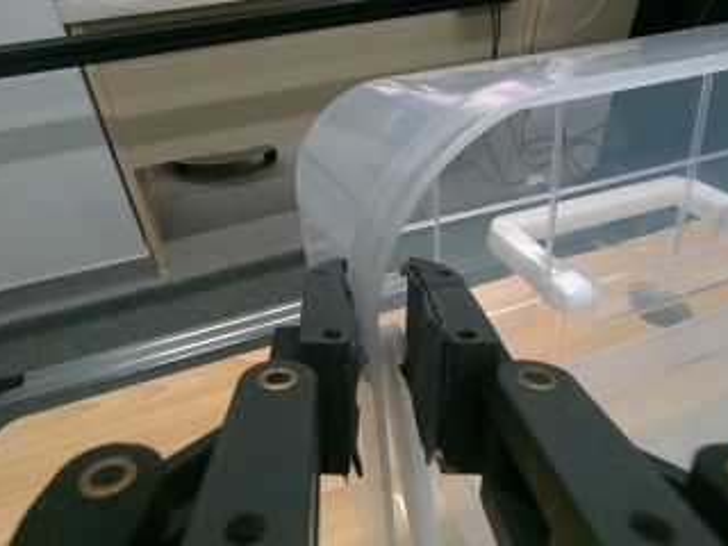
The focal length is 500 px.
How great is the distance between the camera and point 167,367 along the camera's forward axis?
1.148m

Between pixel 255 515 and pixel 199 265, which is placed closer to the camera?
pixel 255 515

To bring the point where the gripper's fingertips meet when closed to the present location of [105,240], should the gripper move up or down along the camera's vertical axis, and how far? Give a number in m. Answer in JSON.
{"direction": "up", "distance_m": 0.095}

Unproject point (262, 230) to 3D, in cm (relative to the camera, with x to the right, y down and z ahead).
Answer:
(-32.0, -13.3, 153.9)

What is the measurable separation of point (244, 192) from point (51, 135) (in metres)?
0.703

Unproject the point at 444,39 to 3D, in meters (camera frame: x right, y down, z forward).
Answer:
(0.213, -0.623, 1.331)

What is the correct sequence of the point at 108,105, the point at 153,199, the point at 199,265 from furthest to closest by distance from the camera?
the point at 153,199, the point at 199,265, the point at 108,105

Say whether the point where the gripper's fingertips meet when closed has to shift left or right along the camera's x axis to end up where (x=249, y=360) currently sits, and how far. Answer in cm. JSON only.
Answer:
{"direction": "left", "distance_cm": 9.5}

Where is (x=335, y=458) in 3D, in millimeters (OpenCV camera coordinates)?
(-5, 31, 82)

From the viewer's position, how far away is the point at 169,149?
47.45 inches

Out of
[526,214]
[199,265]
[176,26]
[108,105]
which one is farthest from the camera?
[199,265]

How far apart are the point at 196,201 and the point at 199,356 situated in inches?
27.08

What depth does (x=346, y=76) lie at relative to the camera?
1281 mm

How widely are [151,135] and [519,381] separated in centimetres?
127.3

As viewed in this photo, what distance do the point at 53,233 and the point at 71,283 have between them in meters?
0.164

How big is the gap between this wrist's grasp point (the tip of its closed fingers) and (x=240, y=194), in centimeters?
165.0

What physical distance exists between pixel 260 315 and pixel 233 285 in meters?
0.155

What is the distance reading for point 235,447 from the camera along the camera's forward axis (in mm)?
57

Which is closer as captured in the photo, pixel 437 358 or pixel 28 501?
pixel 437 358

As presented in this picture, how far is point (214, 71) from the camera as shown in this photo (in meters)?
1.144

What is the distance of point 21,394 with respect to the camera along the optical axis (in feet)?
3.461

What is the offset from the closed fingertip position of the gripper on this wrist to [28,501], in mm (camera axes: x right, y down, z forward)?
(-223, 144, 195)

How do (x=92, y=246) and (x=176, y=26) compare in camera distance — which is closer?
(x=176, y=26)

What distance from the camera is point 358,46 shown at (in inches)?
49.16

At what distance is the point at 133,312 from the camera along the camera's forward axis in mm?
1269

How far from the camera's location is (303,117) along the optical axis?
1299mm

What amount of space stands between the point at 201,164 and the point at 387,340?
1783 millimetres
